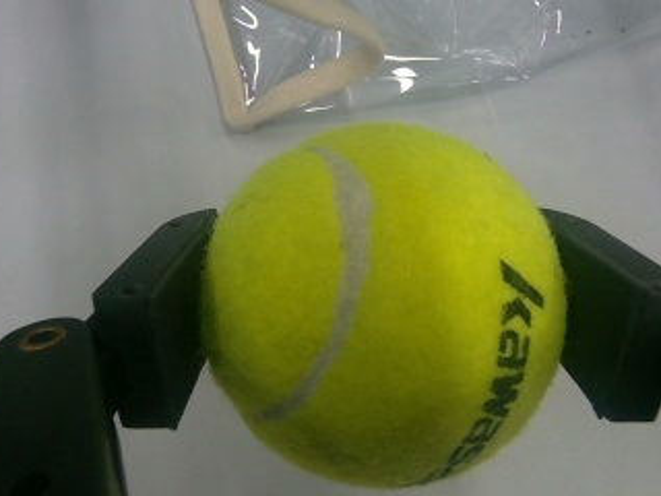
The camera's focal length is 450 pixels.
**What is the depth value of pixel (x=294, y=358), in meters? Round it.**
0.07 m

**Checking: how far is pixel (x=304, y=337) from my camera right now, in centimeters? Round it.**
7 cm

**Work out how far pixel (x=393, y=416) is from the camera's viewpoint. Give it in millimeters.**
66 mm

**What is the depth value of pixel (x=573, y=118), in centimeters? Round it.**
18 cm

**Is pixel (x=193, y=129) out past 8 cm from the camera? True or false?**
true

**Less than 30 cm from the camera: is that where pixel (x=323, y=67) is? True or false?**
true

